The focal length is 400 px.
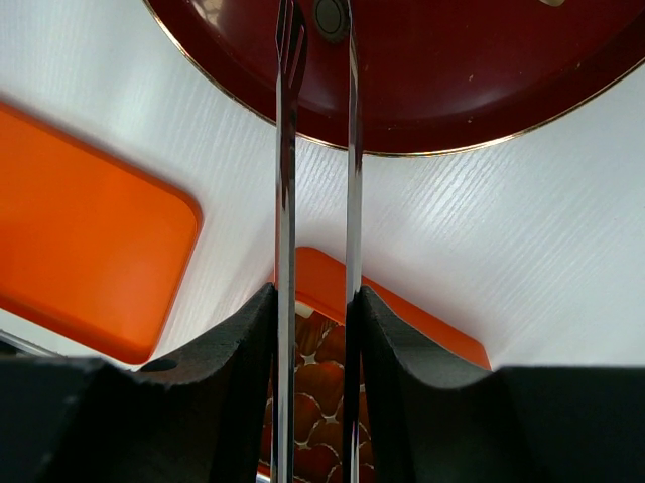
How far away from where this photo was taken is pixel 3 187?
290mm

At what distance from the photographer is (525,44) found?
203 mm

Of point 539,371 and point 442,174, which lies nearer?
point 539,371

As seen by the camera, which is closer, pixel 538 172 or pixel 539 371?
pixel 539 371

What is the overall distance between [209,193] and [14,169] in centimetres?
14.5

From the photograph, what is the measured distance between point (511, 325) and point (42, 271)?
0.38m

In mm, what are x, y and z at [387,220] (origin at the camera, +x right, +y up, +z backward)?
(43, 14, -266)

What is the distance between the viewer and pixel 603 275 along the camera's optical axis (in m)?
0.27

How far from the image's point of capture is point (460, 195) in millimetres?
251

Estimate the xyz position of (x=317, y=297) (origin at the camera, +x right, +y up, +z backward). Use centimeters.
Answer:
(-0.4, -3.4, -24.0)

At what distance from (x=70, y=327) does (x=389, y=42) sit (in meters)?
0.35

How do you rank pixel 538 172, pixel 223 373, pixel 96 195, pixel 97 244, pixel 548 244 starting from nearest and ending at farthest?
pixel 223 373, pixel 538 172, pixel 548 244, pixel 96 195, pixel 97 244

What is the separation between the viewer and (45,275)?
32.8cm

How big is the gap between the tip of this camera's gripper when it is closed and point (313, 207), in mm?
125

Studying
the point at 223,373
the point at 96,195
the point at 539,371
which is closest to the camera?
the point at 539,371

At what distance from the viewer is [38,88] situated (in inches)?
9.88

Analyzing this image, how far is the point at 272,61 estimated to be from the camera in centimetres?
22.3

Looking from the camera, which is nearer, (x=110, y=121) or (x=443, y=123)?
(x=443, y=123)

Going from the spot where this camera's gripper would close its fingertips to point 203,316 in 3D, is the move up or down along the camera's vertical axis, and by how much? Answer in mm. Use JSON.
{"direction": "down", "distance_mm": 45}

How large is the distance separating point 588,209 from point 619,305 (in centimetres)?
8.3

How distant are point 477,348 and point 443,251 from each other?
0.09m

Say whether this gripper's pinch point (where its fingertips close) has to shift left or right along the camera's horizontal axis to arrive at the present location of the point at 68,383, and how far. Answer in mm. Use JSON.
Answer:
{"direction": "left", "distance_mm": 19}

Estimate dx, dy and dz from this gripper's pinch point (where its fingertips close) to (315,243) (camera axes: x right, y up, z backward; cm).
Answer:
(-0.3, 1.7, -13.2)

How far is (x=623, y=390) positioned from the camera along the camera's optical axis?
0.108 feet

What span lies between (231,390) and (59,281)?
1.097 feet

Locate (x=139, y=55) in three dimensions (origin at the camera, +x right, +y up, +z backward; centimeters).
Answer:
(-11.0, 11.1, -23.4)

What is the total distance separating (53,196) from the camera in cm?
28.8
